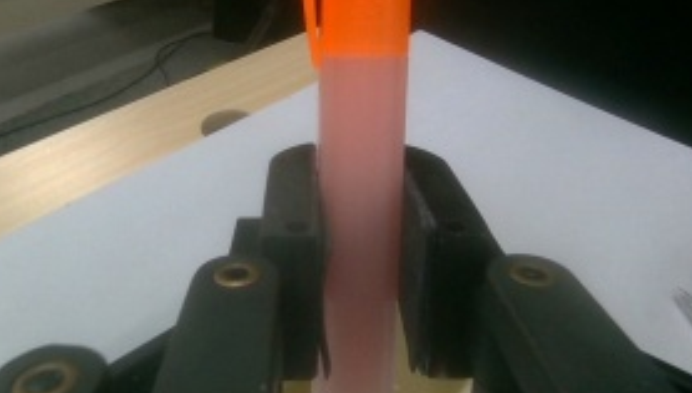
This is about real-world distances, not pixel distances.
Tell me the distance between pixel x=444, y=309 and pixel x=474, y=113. 406 mm.
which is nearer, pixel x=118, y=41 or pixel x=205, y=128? Pixel x=205, y=128.
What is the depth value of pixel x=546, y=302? 69 mm.
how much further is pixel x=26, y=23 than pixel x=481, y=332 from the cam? 1236 mm.
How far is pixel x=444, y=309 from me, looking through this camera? 80 mm.
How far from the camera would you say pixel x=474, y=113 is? 466 mm.
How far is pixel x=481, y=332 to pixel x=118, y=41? 1934 mm.
